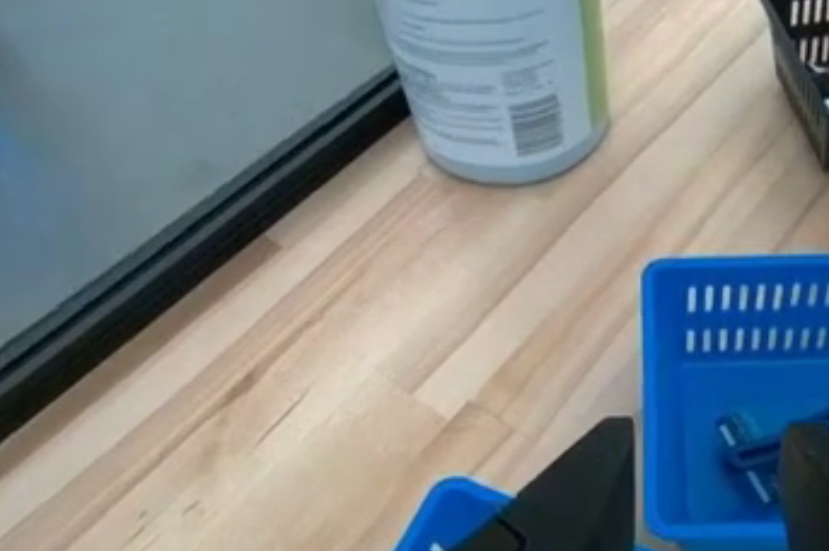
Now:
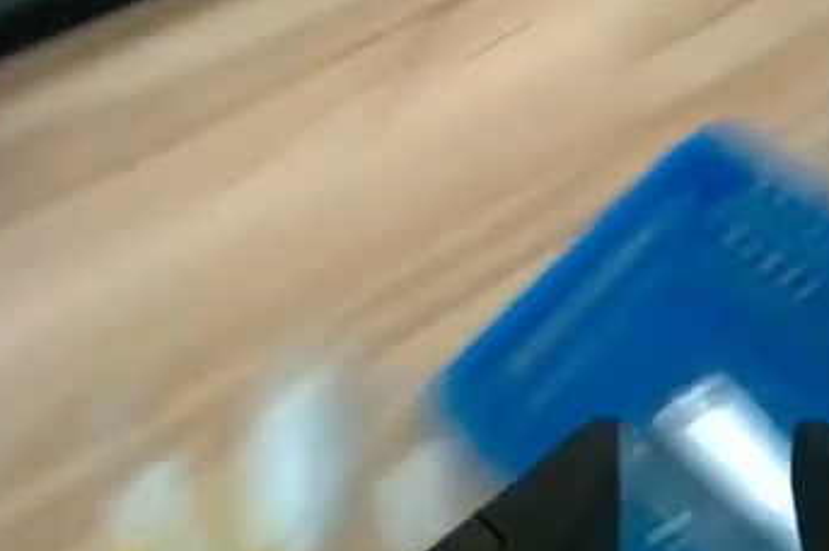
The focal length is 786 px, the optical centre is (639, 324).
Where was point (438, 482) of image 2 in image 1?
out of view
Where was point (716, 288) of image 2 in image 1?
out of view
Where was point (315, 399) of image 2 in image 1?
out of view
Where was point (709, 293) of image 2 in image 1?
out of view
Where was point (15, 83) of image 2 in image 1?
out of view
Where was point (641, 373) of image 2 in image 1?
out of view
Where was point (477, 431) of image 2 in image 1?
out of view
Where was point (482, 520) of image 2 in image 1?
on the gripper
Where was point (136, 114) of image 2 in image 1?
out of view
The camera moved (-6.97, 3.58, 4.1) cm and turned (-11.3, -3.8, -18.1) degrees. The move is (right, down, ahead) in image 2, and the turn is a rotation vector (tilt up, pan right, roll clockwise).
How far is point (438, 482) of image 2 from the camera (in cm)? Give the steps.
Same point in image 1: out of view, so can't triangulate
Depth ≈ 23.6 cm
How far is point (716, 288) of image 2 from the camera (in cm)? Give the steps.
Same point in image 1: out of view, so can't triangulate
Depth ≈ 25.9 cm
